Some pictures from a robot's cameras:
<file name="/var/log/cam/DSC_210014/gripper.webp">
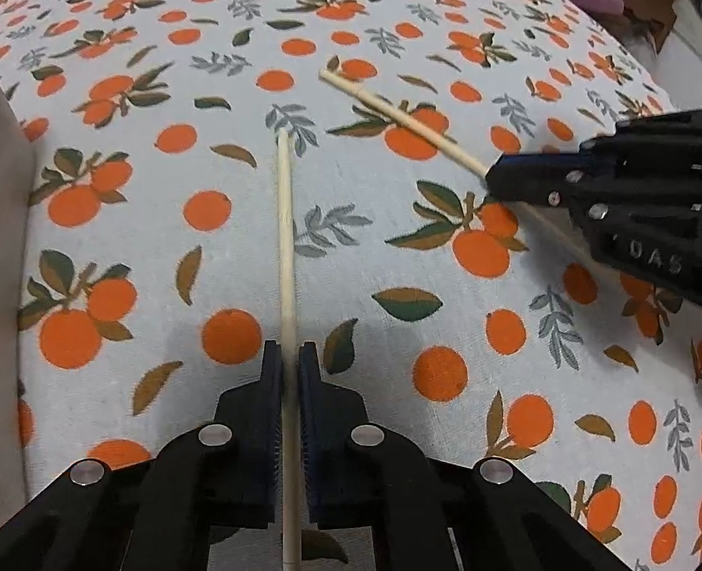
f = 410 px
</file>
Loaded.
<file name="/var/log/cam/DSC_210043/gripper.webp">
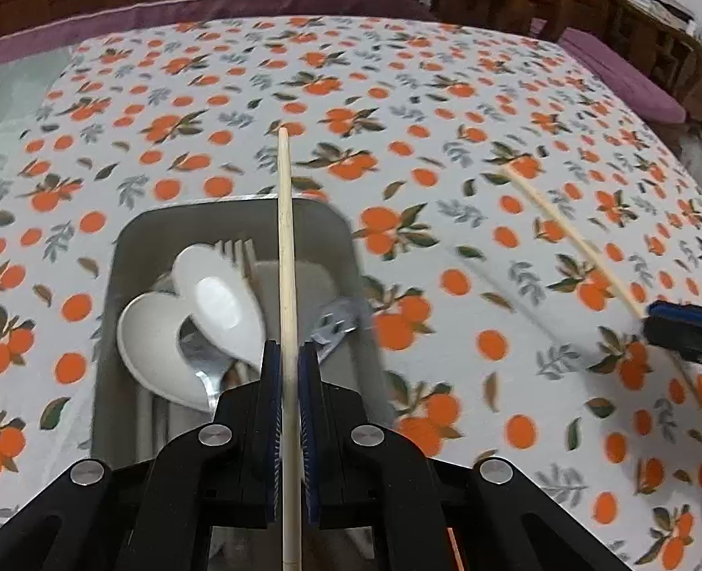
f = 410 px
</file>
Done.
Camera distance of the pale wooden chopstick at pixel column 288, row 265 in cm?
14.4cm
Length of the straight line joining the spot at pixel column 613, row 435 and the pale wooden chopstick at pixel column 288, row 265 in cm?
23.4cm
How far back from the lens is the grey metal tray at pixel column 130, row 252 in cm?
19.7cm
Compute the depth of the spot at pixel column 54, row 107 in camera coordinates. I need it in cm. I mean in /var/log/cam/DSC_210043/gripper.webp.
33.9cm
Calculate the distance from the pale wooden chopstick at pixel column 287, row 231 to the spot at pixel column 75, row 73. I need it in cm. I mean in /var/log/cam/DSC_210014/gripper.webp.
18.9cm
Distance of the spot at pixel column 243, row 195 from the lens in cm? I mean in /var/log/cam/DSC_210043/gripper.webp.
29.0cm
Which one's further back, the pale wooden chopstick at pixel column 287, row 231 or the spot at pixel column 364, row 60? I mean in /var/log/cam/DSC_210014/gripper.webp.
The spot at pixel column 364, row 60
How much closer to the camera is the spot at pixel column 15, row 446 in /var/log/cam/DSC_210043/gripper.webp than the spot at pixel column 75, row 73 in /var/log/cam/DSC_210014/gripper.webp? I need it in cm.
3.4cm
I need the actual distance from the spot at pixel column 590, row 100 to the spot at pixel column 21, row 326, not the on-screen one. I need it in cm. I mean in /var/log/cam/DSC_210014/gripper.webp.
38.1cm
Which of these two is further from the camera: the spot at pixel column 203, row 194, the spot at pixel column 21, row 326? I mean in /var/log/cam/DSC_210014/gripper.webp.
The spot at pixel column 203, row 194
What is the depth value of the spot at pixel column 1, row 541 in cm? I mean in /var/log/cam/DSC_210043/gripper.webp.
3.8cm
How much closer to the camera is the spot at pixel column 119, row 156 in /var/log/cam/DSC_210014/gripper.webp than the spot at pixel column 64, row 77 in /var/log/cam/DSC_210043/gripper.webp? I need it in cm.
20.9cm
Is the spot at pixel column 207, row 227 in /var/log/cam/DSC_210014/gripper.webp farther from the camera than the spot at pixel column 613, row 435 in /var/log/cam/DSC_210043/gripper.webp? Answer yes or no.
No
